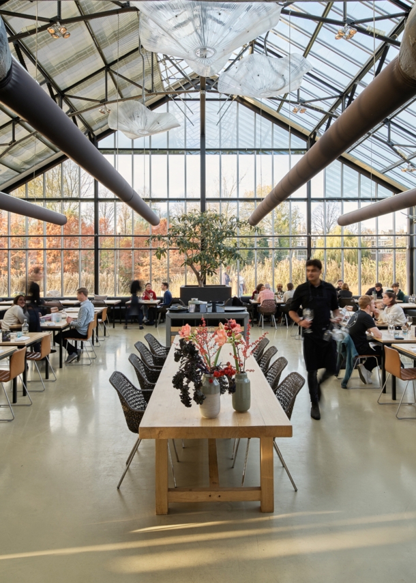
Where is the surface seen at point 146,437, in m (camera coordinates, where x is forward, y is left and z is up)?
(2.80, 0.39, -0.93)

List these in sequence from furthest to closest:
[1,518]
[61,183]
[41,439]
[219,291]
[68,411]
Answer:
[61,183] → [219,291] → [68,411] → [41,439] → [1,518]

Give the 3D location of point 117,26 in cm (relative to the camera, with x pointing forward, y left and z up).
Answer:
(1060, 218, 639)

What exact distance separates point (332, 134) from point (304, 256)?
12647 millimetres

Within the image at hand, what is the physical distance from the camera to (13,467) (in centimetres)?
379

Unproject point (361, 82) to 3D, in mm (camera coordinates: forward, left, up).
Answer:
(11961, -4193, 5681)

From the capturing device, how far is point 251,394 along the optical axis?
3.48 m

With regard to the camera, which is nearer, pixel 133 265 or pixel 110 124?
pixel 110 124

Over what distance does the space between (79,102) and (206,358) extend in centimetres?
1298

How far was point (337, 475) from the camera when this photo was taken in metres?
3.60

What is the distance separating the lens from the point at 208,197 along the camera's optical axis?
53.7 feet

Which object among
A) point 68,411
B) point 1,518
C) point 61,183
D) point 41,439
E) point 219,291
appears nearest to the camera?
point 1,518

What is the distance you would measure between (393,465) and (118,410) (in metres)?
3.15

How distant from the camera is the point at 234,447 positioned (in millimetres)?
4074

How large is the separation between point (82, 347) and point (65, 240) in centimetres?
859

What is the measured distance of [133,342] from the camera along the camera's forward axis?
34.7 feet

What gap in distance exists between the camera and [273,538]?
274 centimetres

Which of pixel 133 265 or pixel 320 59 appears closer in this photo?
pixel 320 59

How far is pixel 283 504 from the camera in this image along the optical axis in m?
3.16

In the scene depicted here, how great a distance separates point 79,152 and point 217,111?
13.7 meters

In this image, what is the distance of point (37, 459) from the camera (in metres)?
3.97

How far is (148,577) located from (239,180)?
1521cm

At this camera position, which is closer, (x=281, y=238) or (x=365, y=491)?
(x=365, y=491)
